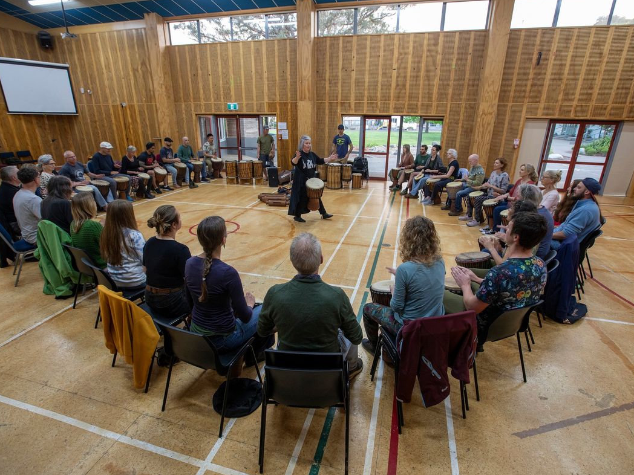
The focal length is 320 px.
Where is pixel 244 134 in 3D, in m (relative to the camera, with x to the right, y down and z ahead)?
(-2.95, -4.23, 13.19)

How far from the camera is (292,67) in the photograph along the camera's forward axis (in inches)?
447

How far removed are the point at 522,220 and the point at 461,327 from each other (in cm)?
94

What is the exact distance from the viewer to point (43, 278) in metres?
4.52

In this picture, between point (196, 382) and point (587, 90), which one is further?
point (587, 90)

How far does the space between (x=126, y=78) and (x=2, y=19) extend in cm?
427

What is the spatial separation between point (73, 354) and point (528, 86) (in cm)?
1225

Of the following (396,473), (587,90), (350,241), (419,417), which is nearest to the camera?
(396,473)

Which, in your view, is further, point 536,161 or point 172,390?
point 536,161

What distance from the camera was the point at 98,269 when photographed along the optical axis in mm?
3048

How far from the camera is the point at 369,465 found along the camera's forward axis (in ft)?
6.92

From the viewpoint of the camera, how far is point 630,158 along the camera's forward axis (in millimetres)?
9543

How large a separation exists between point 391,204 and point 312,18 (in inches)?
266

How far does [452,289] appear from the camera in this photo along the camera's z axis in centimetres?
308

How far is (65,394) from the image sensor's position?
8.70 feet

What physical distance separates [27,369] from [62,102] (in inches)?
561

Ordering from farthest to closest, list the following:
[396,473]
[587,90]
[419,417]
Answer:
[587,90] → [419,417] → [396,473]

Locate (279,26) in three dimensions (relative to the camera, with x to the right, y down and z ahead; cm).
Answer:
(-129, -738, 1119)

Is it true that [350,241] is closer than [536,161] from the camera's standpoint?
Yes

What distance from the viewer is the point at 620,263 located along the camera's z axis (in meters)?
5.29

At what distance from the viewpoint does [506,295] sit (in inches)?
94.3

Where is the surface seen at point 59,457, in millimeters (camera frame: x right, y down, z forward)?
(-1706, 1457, 2155)

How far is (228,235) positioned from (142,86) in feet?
33.7
